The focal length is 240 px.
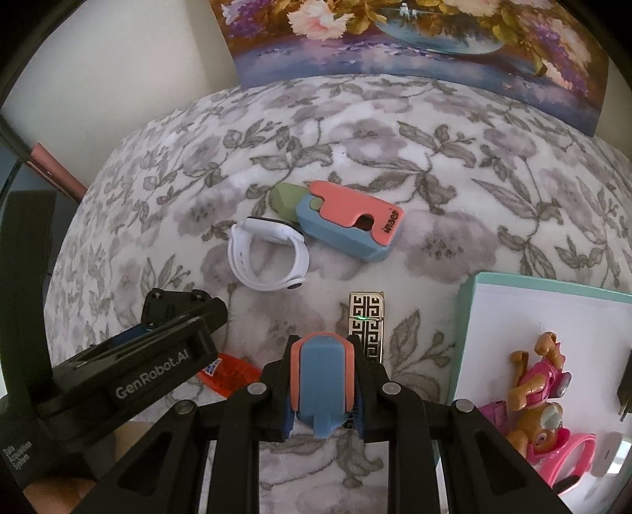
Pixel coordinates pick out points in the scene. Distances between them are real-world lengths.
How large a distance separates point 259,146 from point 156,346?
8.84 inches

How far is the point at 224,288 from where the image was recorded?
0.177 metres

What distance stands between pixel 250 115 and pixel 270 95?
5.0 centimetres

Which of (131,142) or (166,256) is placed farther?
(131,142)

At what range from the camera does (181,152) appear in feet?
0.891

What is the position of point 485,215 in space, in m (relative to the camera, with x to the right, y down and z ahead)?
(0.123, -0.047, 0.147)

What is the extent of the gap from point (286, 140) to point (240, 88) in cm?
23.3

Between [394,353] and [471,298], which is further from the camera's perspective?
[394,353]

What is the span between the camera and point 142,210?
0.249 meters

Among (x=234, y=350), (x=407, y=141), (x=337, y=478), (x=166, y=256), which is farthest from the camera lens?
(x=166, y=256)

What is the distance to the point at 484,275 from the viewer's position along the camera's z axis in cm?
10.8

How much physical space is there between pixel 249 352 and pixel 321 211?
0.107 m

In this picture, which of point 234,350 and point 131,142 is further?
point 131,142

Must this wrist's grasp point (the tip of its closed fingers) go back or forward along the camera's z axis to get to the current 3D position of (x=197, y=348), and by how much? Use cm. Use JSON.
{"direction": "back", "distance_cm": 4.1}

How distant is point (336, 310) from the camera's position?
6.00 inches

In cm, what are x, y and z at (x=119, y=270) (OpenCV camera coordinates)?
(-24.7, -1.0, 22.3)

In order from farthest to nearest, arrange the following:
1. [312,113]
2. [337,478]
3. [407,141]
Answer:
[312,113], [407,141], [337,478]

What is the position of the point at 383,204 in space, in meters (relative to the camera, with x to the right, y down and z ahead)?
(0.041, -0.048, 0.147)

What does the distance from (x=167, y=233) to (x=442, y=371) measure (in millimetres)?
269

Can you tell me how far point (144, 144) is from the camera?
342 millimetres

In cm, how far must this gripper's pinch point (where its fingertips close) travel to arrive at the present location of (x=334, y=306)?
3.2

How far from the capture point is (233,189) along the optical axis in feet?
0.678

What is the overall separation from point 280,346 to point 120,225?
1.013 feet

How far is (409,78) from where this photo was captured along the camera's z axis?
0.223 metres

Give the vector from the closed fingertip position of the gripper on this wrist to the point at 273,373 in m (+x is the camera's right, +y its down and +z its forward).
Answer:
(-0.020, 0.001, -0.041)

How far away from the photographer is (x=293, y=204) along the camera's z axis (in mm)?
169

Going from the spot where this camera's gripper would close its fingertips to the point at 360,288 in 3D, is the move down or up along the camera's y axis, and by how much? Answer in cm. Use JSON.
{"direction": "up", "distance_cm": 3.0}
